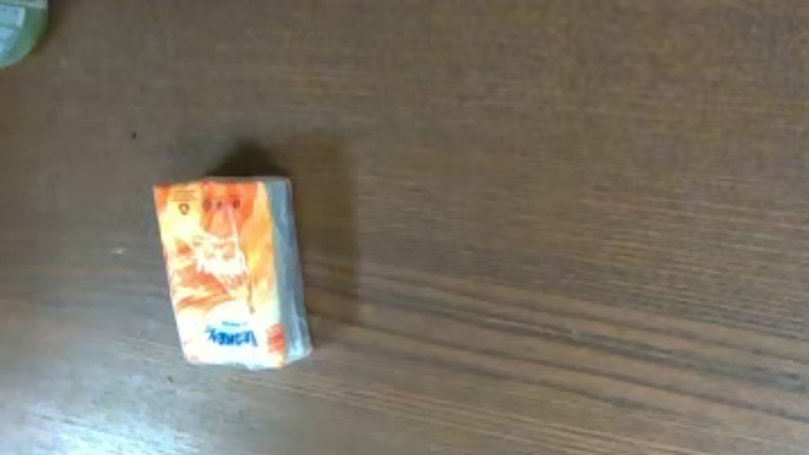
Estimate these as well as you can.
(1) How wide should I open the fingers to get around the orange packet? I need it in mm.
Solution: 55mm
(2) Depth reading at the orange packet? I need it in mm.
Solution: 283mm
